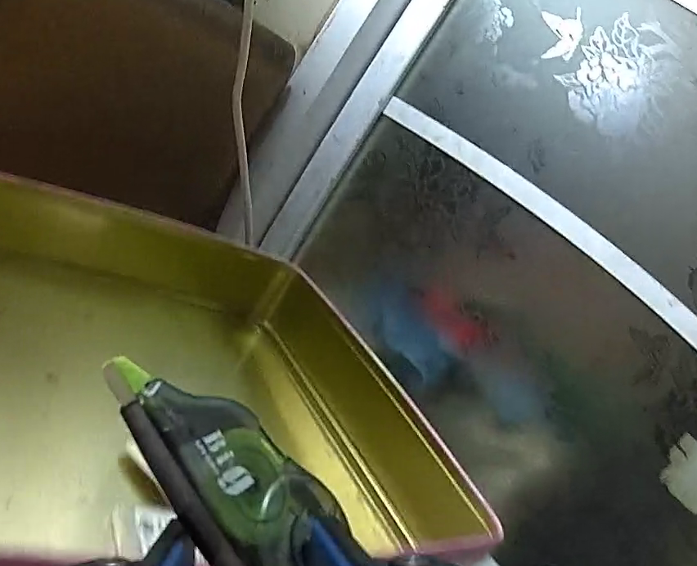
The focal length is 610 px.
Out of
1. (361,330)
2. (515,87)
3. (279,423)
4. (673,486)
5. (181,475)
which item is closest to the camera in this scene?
(181,475)

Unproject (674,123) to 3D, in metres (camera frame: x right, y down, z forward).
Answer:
(0.311, -0.161, 0.508)

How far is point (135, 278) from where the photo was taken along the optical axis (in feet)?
1.52

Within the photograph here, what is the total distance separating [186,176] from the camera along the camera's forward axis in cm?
58.5

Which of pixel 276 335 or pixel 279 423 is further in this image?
pixel 276 335

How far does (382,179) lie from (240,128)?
0.22 m

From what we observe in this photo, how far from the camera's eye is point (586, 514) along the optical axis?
52.9 cm

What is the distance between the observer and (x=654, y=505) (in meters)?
0.49

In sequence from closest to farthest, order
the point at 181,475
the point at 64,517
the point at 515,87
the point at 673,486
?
the point at 181,475
the point at 64,517
the point at 673,486
the point at 515,87

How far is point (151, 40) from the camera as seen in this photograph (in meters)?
0.46

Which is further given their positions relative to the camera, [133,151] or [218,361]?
[133,151]

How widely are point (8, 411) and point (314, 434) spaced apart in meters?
0.23

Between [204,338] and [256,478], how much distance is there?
34.0cm

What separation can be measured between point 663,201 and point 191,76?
1.439 feet

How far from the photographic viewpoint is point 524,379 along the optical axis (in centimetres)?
57.1

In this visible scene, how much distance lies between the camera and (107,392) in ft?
1.12

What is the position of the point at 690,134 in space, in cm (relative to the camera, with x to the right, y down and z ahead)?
(32.4, -15.1, 50.0)

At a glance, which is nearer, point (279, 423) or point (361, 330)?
point (279, 423)

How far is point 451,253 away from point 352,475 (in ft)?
0.91

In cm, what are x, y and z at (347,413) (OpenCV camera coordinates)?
(0.0, 9.7, 45.0)

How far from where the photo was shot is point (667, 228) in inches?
20.01

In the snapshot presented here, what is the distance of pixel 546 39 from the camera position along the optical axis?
22.40 inches

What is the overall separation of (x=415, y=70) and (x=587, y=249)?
261mm
